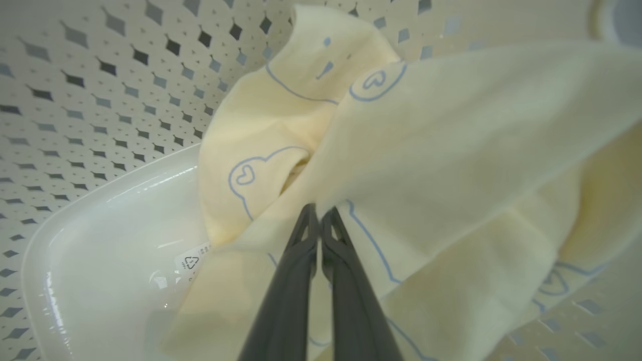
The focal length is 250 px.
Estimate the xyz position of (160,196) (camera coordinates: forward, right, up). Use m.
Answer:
(0.144, -0.096, -0.014)

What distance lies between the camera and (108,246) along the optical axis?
0.137 meters

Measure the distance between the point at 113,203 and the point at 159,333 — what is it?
78 millimetres

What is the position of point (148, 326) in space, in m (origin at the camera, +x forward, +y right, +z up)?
(0.135, -0.098, -0.088)

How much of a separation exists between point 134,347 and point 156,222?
0.231 feet

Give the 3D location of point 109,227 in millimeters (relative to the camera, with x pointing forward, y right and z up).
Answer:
(137, -122, -32)

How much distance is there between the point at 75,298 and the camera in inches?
5.11

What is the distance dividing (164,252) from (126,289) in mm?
28

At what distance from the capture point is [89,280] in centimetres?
13.3

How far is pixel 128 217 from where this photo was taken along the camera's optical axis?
0.459 feet

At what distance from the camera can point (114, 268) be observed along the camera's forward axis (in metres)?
0.136

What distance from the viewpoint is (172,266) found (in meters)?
0.143

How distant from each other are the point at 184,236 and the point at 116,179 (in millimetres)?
49

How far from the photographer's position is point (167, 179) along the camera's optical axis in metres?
0.146

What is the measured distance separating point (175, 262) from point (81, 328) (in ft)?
0.201

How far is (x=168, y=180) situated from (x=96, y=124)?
0.174 ft

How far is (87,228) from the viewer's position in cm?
13.5

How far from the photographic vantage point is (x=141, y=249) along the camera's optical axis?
0.140 m
